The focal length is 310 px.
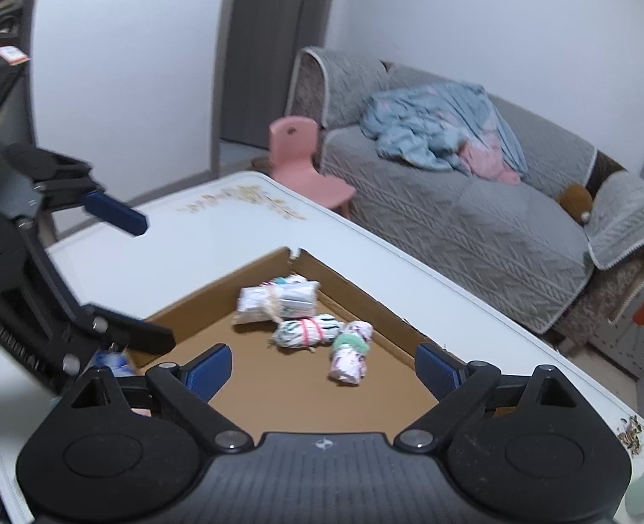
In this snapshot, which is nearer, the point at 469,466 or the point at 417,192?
the point at 469,466

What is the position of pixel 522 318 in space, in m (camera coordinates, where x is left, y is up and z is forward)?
(-0.743, -0.201, 0.980)

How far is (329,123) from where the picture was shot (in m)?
1.249

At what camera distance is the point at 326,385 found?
0.287 metres

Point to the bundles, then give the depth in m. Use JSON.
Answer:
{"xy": [306, 331], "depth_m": 0.310}

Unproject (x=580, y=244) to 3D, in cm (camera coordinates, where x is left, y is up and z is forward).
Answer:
(-92.5, 7.5, 84.1)

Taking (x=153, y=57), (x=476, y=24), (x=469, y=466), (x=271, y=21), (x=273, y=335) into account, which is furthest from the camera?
(x=271, y=21)

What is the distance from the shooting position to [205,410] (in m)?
0.067

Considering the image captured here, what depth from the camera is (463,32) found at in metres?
1.180

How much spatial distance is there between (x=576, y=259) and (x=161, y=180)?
5.597 feet

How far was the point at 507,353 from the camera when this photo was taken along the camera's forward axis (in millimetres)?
352

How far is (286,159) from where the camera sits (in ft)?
3.741

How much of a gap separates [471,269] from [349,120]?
831 mm

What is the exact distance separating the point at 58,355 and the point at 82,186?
0.434 feet

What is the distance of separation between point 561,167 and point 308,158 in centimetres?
116.9

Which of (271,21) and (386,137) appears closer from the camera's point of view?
(386,137)

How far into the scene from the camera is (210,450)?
53 mm

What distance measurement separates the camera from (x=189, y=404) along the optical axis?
69mm
